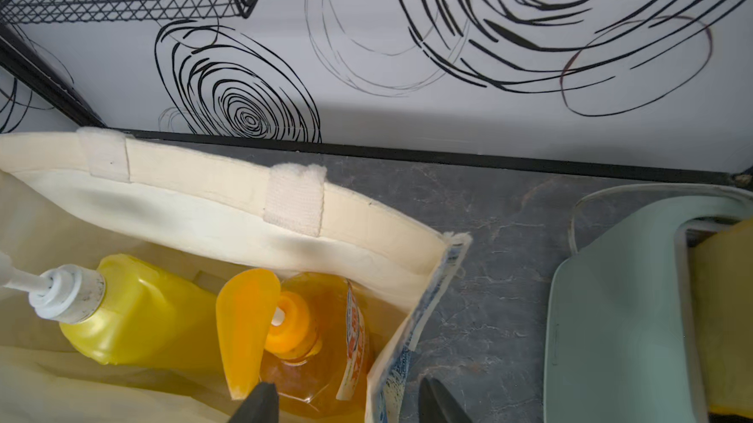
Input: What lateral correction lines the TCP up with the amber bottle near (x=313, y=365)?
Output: left: 22 millimetres
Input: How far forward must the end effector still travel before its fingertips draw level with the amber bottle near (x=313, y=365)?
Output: 62 millimetres
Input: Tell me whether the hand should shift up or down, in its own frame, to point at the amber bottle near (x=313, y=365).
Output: down
